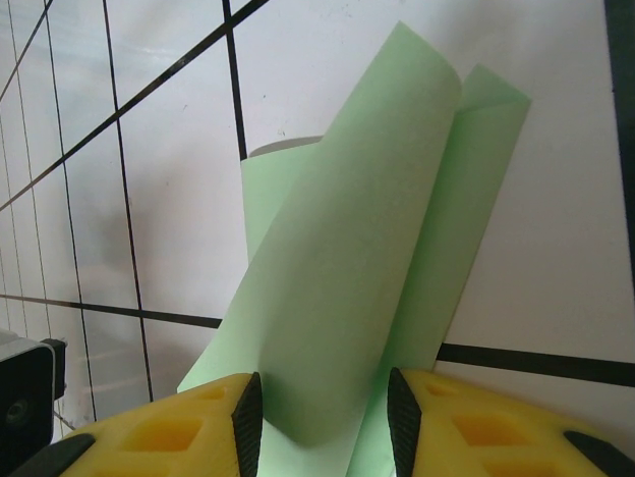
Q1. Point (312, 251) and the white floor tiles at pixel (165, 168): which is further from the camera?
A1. The white floor tiles at pixel (165, 168), it's more distant.

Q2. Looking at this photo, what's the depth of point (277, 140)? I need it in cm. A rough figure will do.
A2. Around 12 cm.

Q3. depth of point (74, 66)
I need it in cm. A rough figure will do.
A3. The camera is 24 cm from point (74, 66).

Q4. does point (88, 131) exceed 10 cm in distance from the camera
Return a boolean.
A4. true

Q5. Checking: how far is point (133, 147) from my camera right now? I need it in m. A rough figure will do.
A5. About 0.19 m from the camera.

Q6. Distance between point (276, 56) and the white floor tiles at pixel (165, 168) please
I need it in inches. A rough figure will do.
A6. 3 in or so.

